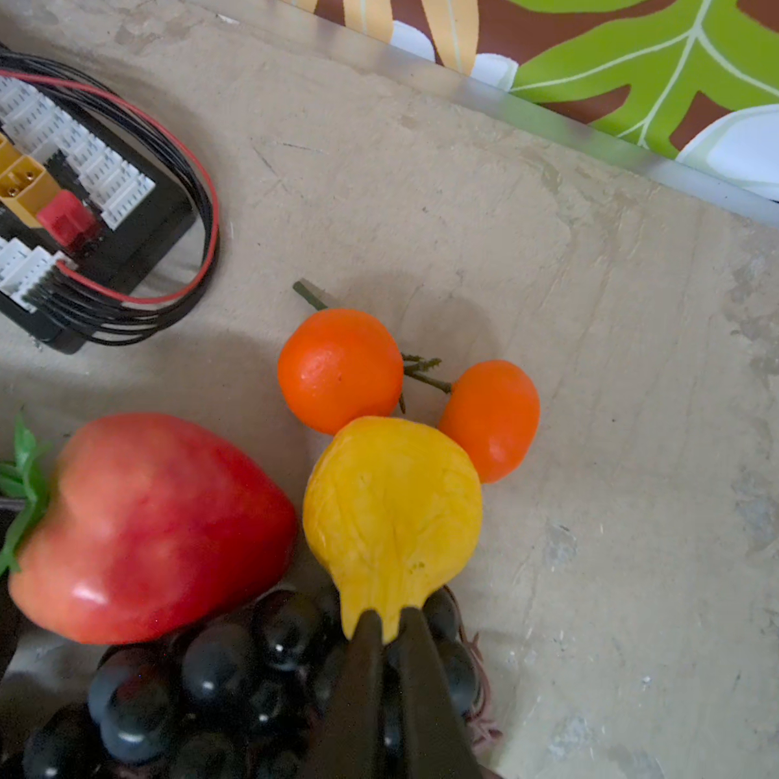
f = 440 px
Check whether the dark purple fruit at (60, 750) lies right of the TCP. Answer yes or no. No.
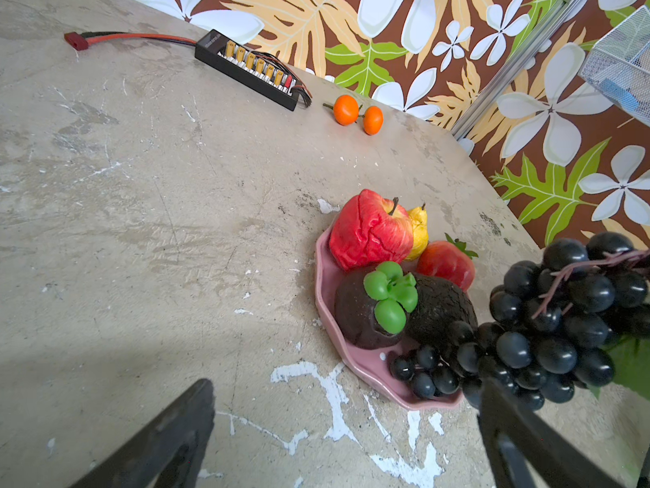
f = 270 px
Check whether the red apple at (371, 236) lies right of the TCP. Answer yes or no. Yes.
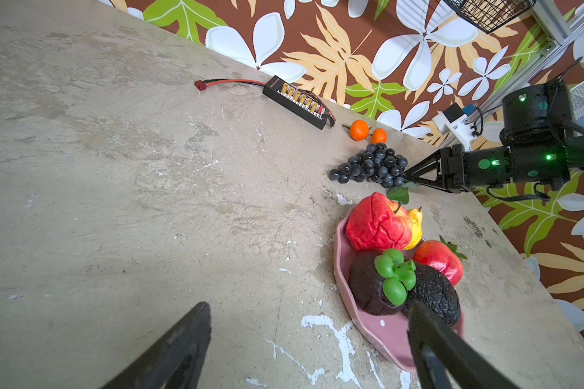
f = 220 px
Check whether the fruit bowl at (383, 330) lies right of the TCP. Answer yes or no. Yes.
